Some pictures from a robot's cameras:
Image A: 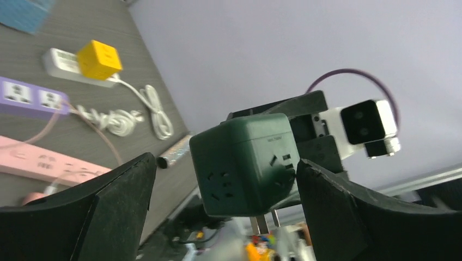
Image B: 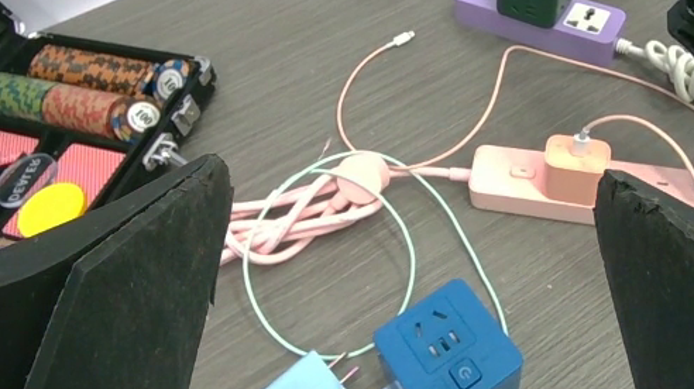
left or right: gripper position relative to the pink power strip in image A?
right
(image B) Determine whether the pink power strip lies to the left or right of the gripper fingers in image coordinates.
right
